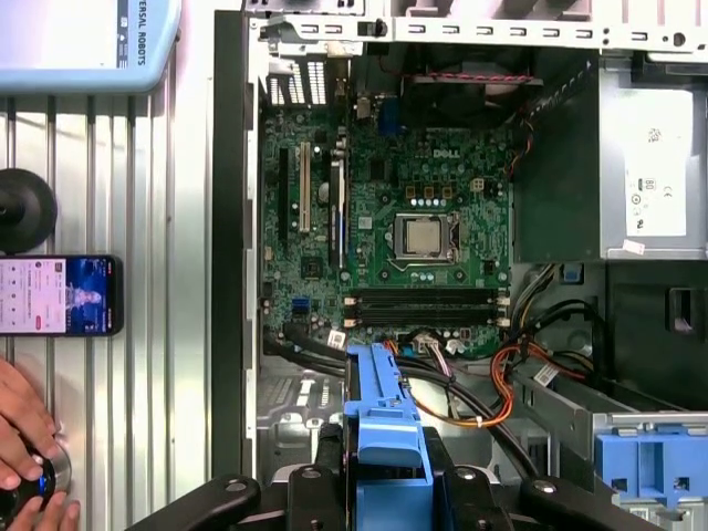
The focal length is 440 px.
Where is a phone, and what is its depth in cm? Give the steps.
Location: (52, 295)
Opposite edges: (61, 256), (61, 335)
Span in pixels = 335 - 256 = 79 px
Actual span ≈ 7.8 cm
Depth = focal length × actual span / span in pixels = 440 × 7.8 / 79 = 43.4 cm
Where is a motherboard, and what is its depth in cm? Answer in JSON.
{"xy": [387, 242], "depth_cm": 42.9}
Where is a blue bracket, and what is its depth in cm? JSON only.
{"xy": [392, 439], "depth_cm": 12.2}
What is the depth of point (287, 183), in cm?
42.4
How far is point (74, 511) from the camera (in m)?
0.425
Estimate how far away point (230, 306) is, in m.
0.270
